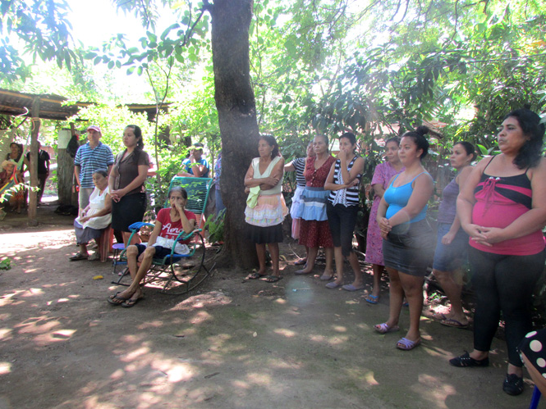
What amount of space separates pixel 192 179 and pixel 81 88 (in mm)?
27094

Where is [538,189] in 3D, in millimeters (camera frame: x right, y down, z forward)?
(1623, -90, 2355)

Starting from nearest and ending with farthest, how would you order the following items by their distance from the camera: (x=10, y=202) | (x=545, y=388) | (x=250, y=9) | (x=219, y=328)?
1. (x=545, y=388)
2. (x=219, y=328)
3. (x=250, y=9)
4. (x=10, y=202)

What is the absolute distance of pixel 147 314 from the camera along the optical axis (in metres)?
3.80

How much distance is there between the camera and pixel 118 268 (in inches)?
216

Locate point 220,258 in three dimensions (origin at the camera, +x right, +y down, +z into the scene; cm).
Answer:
(-70, 72, 515)

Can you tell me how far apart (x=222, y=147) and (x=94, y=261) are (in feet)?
8.76

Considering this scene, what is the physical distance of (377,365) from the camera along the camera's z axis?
2.81 metres

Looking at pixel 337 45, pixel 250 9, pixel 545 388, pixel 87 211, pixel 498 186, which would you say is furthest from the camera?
pixel 337 45

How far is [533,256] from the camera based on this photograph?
2.43 m

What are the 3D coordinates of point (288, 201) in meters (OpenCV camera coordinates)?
(0.27, -0.06, 6.65)

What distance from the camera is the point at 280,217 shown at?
468 centimetres

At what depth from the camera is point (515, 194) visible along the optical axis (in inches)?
96.7

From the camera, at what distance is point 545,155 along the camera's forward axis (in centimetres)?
286

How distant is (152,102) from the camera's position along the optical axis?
12.1m

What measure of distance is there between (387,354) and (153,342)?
1.88m

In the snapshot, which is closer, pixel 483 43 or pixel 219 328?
pixel 219 328

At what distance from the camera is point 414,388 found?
8.28ft

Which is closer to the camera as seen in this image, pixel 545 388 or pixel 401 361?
pixel 545 388

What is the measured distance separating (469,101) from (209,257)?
446 cm

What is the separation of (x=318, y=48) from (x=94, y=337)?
5.40 metres

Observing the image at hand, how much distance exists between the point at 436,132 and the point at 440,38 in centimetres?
269

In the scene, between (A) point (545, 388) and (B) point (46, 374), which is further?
(B) point (46, 374)
